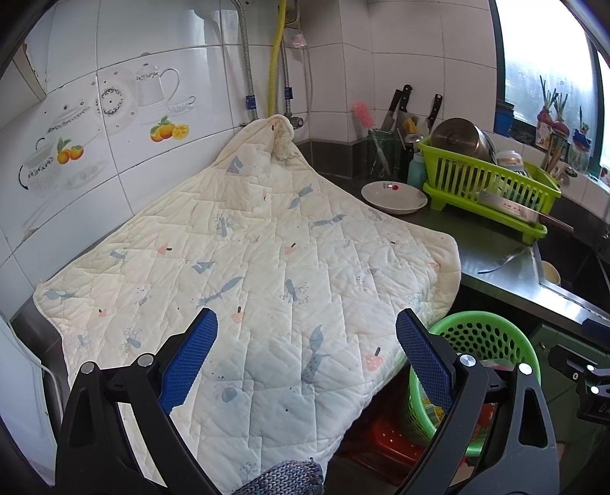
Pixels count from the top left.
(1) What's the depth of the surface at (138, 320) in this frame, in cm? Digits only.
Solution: 33.4
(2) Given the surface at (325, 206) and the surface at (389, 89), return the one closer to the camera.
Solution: surface at (325, 206)
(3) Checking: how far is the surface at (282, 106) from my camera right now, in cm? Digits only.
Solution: 63.3
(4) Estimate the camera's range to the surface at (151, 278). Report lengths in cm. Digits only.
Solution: 41.4
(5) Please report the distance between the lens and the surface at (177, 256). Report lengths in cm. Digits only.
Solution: 45.8
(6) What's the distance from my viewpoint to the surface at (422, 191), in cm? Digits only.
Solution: 65.1
